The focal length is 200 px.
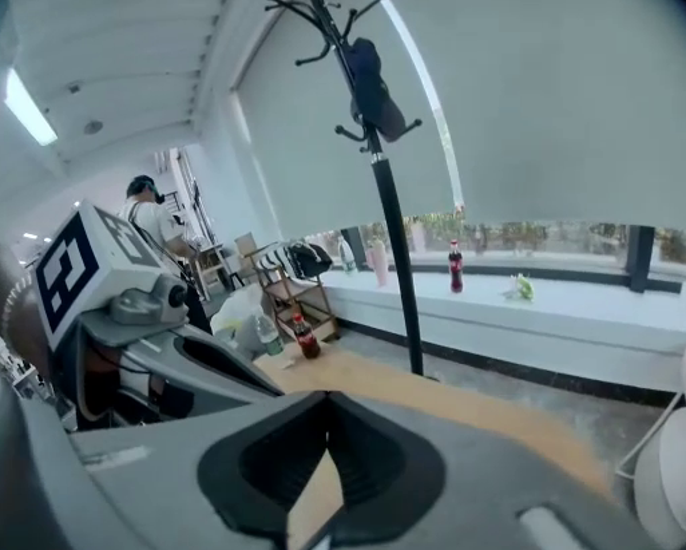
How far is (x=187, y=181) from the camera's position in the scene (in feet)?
14.178

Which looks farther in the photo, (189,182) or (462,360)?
(189,182)

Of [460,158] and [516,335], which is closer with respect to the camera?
[516,335]

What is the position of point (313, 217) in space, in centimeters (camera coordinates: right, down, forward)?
(-23.6, -47.1, 161.2)

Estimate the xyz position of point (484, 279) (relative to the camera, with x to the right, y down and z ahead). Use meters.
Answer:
(0.726, 0.011, 0.929)

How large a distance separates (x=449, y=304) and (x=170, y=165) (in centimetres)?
770.8

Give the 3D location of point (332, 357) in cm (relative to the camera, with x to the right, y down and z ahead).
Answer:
(-3.3, 26.8, 61.9)

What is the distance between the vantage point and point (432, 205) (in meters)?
0.957

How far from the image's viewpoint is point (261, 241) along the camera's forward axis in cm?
206.8

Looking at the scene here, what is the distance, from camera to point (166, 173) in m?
4.669

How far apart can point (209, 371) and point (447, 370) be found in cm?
114.0

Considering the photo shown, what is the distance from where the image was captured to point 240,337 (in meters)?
1.407

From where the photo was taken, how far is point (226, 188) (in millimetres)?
2116

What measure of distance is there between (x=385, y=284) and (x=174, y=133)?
324.2cm

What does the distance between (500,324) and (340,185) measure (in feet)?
3.919

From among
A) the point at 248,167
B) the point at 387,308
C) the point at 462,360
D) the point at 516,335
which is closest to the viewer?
the point at 516,335

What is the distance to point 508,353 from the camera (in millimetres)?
730

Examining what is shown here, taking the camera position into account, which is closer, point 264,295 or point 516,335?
point 516,335

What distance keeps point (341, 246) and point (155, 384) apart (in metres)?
1.278

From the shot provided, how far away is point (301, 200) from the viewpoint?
1619 millimetres

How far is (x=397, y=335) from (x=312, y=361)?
2.395ft

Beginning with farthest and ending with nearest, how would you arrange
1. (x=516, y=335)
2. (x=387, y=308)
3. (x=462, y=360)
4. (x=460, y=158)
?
1. (x=387, y=308)
2. (x=462, y=360)
3. (x=460, y=158)
4. (x=516, y=335)

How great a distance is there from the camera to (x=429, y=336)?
1024 mm
